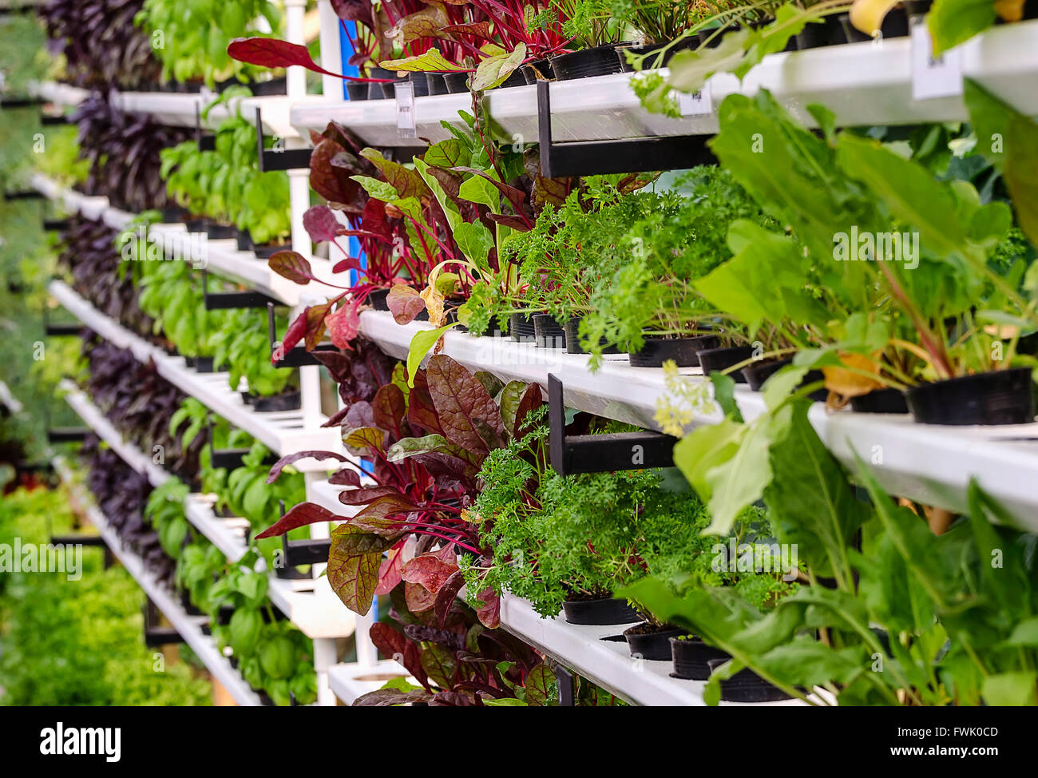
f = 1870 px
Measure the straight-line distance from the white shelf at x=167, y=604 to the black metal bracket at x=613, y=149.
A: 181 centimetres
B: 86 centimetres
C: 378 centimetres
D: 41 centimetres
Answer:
A
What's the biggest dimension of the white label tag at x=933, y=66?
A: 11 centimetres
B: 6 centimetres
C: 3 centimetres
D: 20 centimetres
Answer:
B
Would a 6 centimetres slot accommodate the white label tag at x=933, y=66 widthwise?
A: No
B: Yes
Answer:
B
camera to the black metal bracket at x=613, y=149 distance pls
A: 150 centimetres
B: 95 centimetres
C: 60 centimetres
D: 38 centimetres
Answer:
A
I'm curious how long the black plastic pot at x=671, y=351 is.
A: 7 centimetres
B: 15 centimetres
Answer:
A
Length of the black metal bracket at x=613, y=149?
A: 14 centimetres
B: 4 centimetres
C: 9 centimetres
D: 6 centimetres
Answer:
A
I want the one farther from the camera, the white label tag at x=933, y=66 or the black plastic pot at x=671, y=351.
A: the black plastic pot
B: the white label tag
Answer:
A
